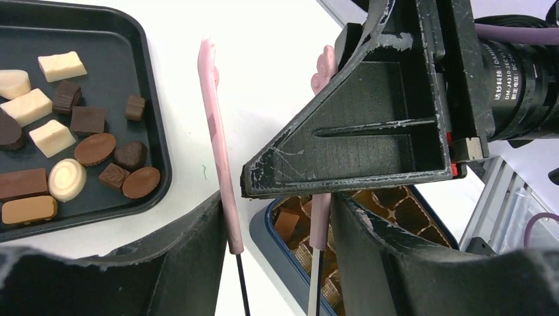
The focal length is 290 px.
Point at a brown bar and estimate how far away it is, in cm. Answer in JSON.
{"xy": [22, 184], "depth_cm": 23.2}
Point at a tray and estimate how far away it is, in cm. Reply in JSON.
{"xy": [47, 29], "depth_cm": 30.5}
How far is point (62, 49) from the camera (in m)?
0.304
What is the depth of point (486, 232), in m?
0.444
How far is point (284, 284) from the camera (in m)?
0.297
